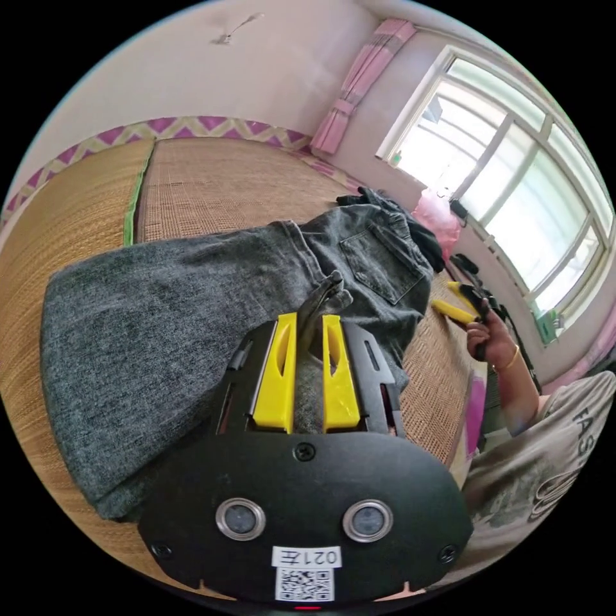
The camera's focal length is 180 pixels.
pixel x=426, y=292 vs pixel x=446, y=211, which is further away
Answer:
pixel x=446, y=211
pixel x=367, y=167 vs pixel x=427, y=274, which is further away
Answer:
pixel x=367, y=167
pixel x=399, y=162 vs pixel x=195, y=180, which is further away
Answer:
pixel x=399, y=162
depth from camera for pixel x=359, y=163
In inches, please.
Answer:
60.5 inches
